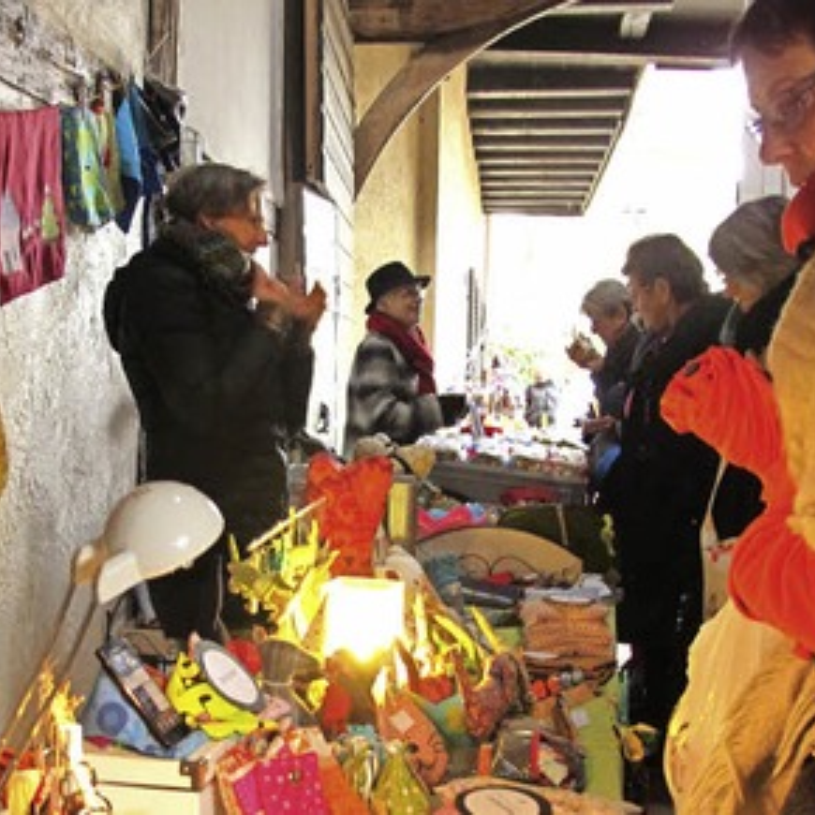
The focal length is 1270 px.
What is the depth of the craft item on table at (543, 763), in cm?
189.2
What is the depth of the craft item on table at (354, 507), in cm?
238.7
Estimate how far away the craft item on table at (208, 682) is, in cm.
173.2
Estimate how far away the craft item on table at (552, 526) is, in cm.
369.1
